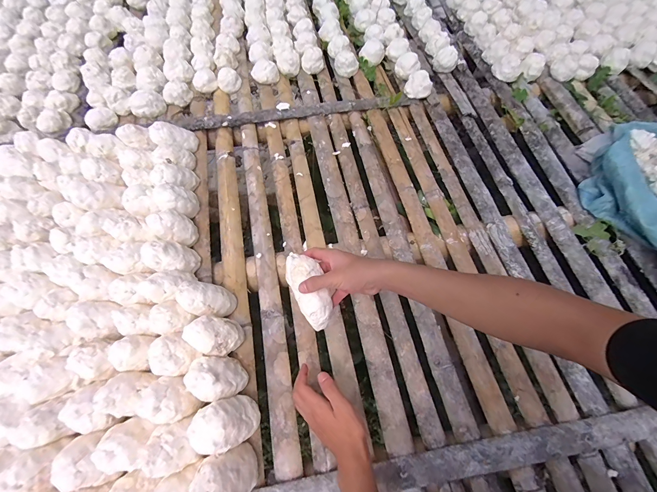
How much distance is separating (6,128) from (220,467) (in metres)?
1.05

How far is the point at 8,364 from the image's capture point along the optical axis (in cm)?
54.1

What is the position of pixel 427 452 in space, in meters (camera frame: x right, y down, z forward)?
(0.167, 0.347, 0.514)

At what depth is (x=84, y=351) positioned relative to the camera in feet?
1.74

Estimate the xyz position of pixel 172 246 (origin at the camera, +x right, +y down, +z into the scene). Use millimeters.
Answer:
(-320, 1, 629)

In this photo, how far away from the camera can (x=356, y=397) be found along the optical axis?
56.7 cm

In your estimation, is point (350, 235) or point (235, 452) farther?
point (350, 235)

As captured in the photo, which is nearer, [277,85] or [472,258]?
[472,258]

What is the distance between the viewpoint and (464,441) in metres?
0.52

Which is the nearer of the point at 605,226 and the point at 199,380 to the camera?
the point at 199,380

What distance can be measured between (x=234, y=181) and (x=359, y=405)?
59.6 centimetres

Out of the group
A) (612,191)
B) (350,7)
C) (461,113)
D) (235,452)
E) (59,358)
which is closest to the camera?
(235,452)

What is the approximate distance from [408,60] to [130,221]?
84.2 centimetres

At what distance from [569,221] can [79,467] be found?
1.03 meters

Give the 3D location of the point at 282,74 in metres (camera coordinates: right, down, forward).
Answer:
(-0.140, -0.519, 0.927)

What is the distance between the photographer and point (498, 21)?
0.95 m

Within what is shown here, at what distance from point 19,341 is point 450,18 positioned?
1.42 metres

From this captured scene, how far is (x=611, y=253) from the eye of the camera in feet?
2.14

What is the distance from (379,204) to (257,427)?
1.743 feet

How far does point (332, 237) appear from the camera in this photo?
0.71m

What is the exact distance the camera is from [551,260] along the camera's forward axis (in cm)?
65.6

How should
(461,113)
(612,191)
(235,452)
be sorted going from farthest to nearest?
(461,113) → (612,191) → (235,452)

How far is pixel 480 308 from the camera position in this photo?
38.0 centimetres
